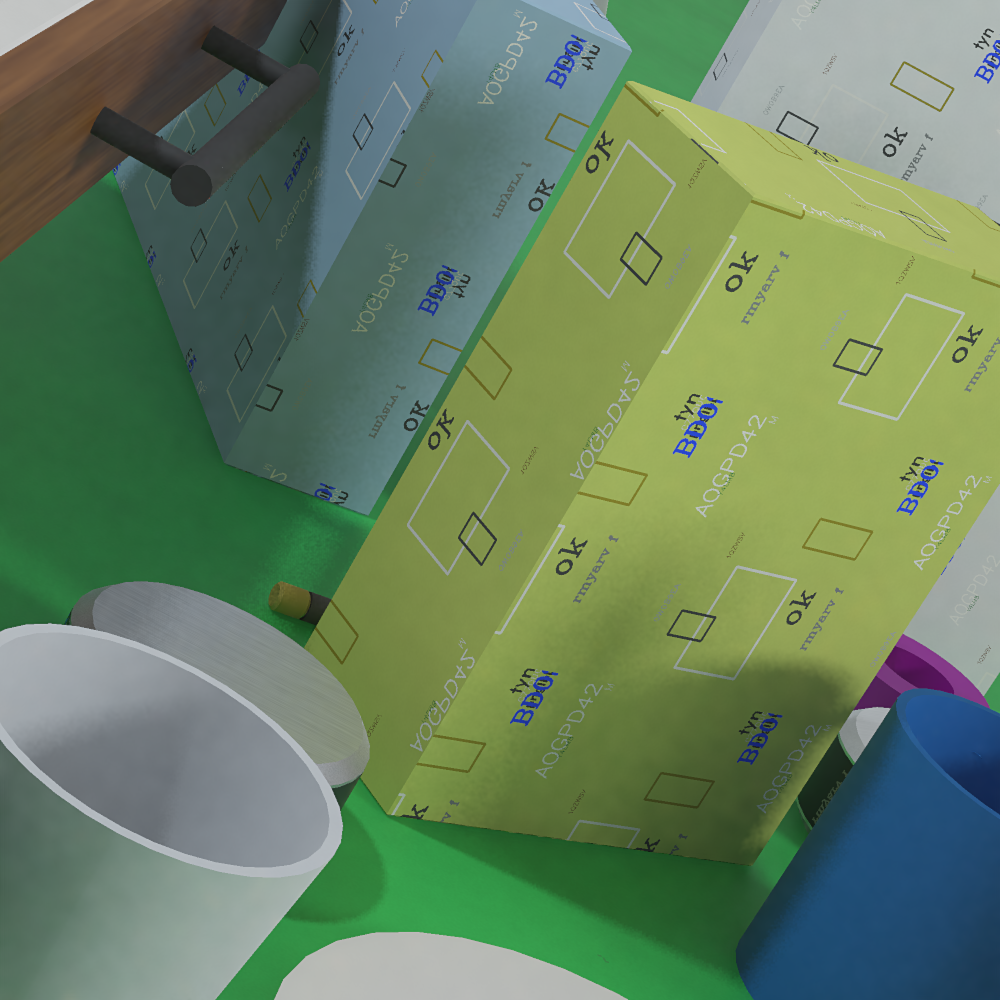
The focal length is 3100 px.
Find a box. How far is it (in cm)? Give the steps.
Location: (677, 493)
Edge pixels: (501, 830), (876, 171)
Size in pixels = sqrt((876 - 501)**2 + (830 - 171)**2) = 758 px
Real size ~ 21.4 cm
Distance = focal length * real size / size in pixels = 3100 * 21.4 / 758 = 87.5 cm
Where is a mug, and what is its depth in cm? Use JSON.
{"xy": [894, 870], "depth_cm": 83.3}
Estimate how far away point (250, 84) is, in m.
1.100
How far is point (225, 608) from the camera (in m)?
0.821
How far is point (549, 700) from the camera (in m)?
0.851
